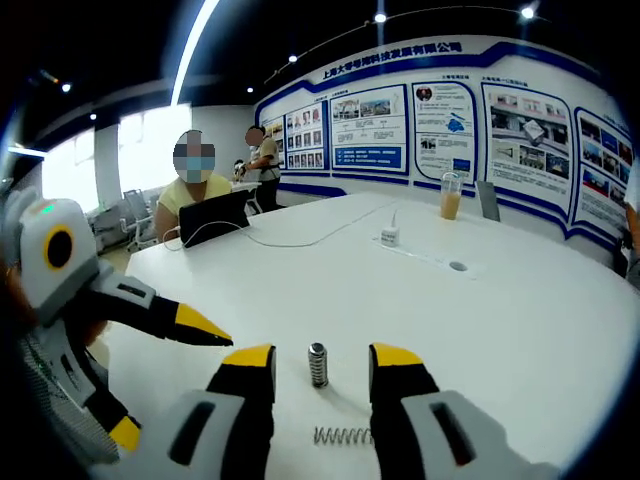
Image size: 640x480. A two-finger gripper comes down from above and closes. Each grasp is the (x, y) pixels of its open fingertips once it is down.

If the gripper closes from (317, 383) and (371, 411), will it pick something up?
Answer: No

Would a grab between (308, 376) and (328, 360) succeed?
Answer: Yes

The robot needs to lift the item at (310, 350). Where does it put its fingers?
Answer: [[298, 369], [339, 366]]

